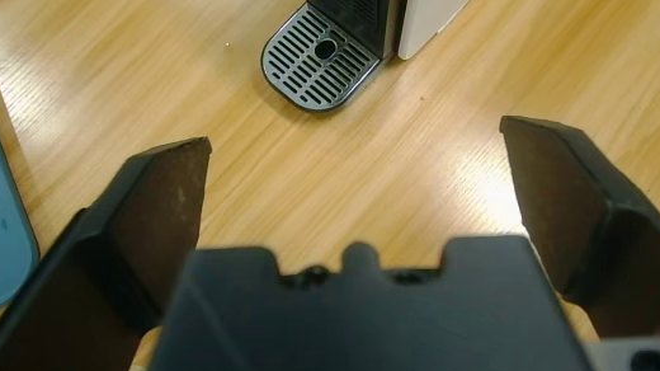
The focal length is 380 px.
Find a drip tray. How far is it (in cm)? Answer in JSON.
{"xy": [312, 60], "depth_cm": 31.1}
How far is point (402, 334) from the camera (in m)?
0.046
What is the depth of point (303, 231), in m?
0.306
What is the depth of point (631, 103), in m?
0.326
